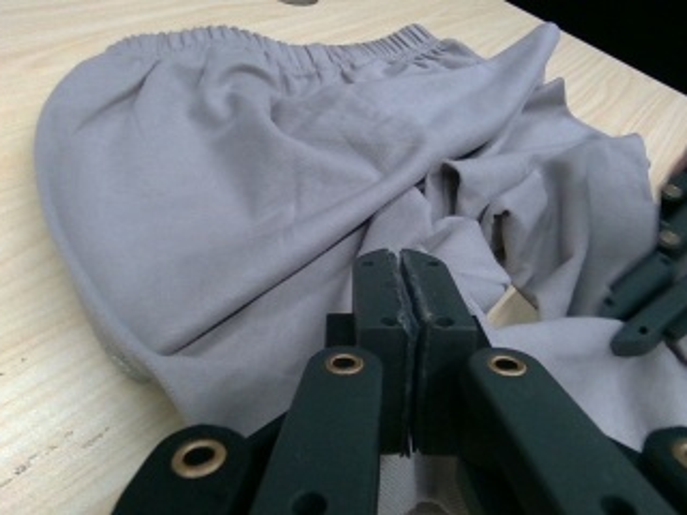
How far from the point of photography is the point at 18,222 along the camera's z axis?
195mm

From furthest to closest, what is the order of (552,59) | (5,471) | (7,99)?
(552,59) > (7,99) > (5,471)

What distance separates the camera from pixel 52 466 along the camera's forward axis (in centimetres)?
14.1

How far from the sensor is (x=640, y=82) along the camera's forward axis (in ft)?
1.471

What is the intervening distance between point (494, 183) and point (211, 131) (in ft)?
0.472

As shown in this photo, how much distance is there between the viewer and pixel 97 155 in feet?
0.681

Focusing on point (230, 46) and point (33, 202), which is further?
point (230, 46)

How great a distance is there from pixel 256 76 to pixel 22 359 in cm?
18.0

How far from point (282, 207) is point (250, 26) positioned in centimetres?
21.0

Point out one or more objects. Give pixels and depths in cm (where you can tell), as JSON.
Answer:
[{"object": "elastic waistband", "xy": [275, 43]}, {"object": "grey fabric", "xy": [252, 194], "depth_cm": 21.4}]

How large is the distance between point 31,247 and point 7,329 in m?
0.038

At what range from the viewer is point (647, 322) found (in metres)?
0.173

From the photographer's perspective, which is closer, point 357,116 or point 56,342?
point 56,342

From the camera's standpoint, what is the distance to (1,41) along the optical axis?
10.78 inches

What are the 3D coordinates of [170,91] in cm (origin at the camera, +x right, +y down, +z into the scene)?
(-9.1, -8.8, 24.7)

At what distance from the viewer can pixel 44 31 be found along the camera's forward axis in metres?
0.291

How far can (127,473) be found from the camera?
0.472 ft

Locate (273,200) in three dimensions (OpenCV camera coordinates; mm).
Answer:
(-31, -26, 212)
